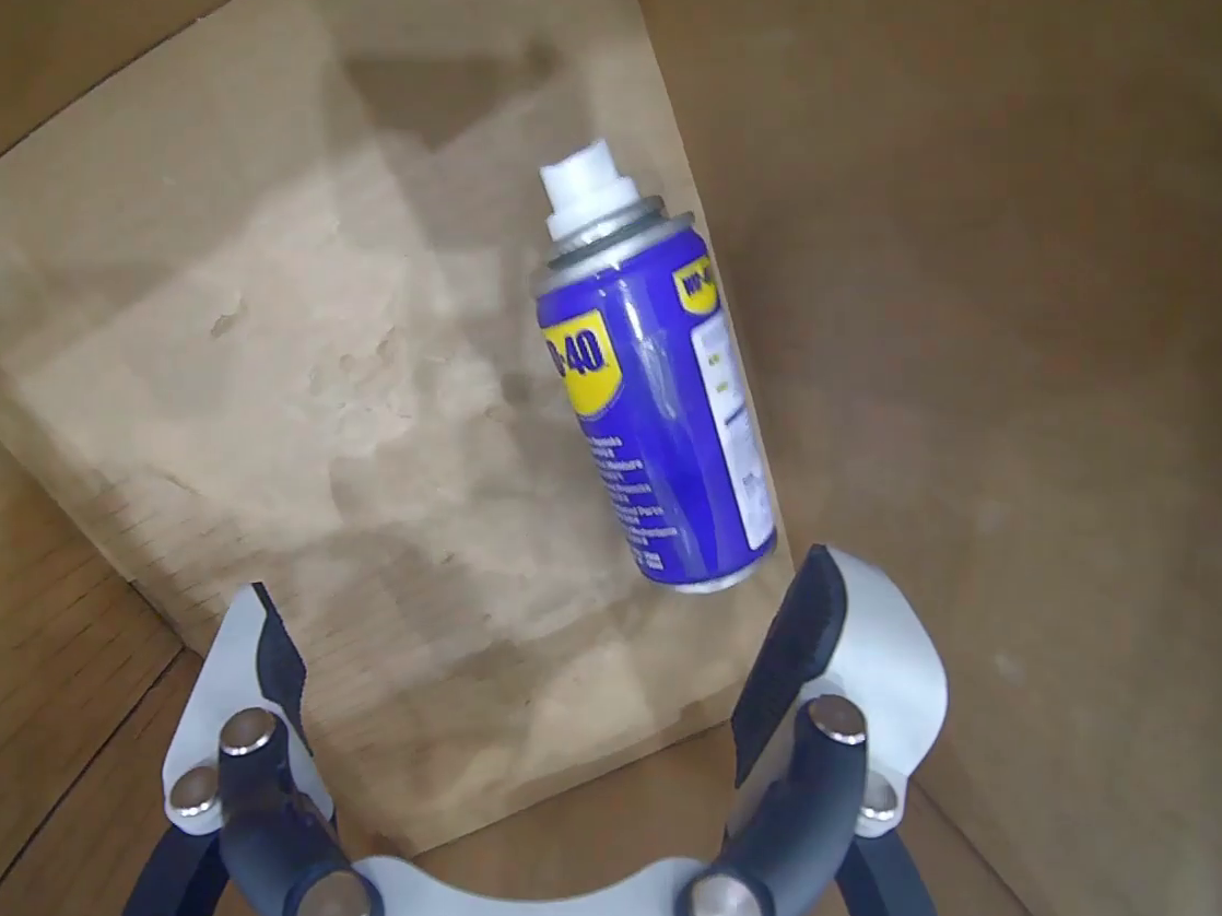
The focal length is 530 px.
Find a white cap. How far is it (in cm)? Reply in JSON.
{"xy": [587, 187], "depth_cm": 12.0}
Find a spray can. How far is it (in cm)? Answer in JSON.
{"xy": [631, 315], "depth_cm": 12.4}
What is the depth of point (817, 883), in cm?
6.3
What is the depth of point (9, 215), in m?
0.131
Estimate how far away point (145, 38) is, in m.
0.116
